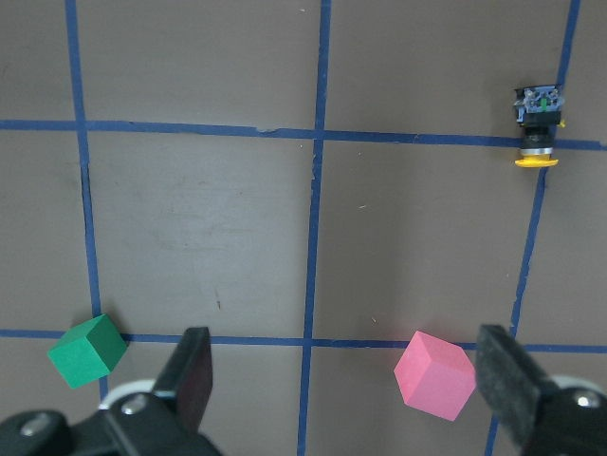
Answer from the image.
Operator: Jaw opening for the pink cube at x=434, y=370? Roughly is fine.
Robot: 8cm.
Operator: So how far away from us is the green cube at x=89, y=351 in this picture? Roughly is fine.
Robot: 45cm.
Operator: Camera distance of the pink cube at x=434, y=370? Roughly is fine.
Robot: 45cm.
